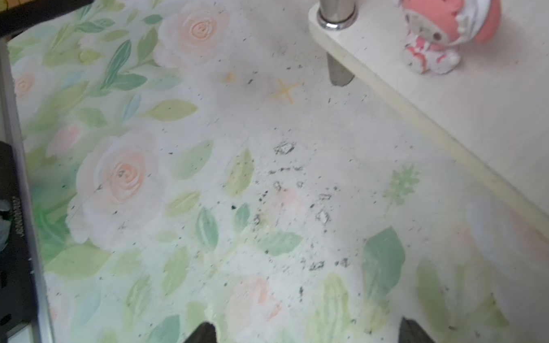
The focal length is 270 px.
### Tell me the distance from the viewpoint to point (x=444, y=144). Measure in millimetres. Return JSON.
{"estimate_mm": 157}

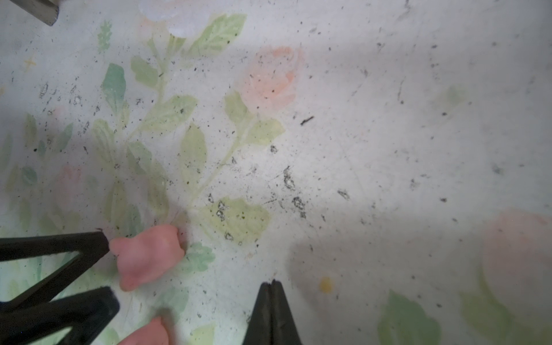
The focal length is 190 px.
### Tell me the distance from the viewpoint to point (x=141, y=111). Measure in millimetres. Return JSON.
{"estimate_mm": 172}

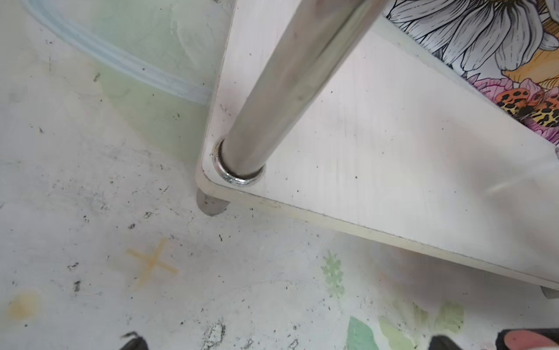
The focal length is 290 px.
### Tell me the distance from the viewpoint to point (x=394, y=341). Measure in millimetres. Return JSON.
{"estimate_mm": 246}

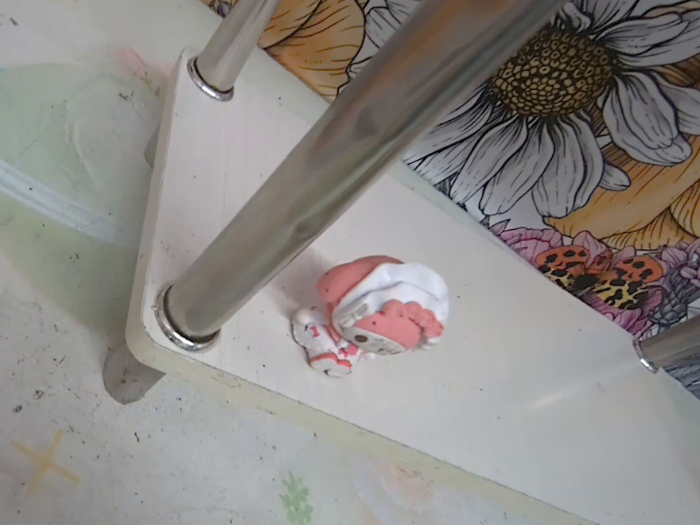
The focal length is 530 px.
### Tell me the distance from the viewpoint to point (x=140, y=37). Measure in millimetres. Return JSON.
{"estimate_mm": 404}

